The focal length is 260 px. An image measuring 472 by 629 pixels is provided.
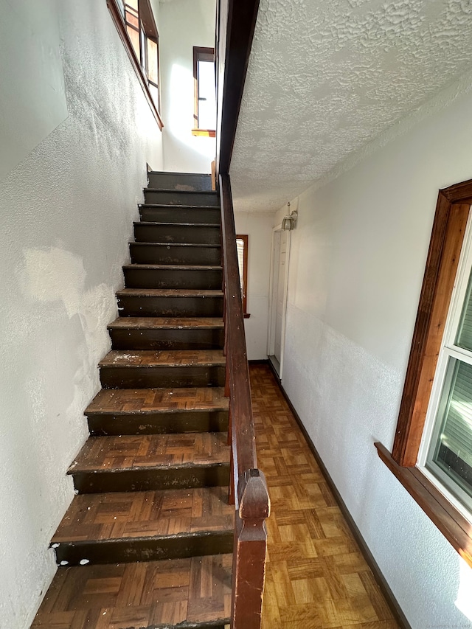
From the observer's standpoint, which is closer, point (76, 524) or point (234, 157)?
point (76, 524)

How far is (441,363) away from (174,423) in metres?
1.29

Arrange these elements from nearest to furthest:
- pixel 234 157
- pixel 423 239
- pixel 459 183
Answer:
pixel 459 183 → pixel 423 239 → pixel 234 157

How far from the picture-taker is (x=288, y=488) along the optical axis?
76.1 inches

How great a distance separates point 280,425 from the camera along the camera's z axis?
8.77 ft

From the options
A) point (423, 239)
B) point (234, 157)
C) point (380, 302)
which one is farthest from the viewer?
point (234, 157)

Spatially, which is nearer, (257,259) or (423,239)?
(423,239)

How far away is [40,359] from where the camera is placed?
976 millimetres

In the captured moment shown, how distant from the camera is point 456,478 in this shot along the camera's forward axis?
107 centimetres

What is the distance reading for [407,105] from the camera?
1.10 m

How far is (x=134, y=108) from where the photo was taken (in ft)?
7.11

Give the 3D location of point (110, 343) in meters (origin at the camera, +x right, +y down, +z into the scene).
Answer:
(-0.79, 0.19, 1.65)

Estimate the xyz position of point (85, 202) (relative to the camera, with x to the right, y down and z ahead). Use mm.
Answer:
(-768, -571, 1329)

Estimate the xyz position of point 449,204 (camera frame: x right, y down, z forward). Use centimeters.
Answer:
(81, -42, 99)

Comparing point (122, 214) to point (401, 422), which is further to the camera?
point (122, 214)

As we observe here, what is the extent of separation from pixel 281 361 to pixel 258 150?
243 cm

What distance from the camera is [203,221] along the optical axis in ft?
7.54

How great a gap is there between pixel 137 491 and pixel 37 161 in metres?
1.44

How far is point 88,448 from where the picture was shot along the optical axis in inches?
50.4

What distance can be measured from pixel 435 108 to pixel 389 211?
42 cm

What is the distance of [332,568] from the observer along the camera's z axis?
144cm

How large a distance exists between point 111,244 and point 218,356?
3.28 ft

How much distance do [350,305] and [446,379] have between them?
0.68m
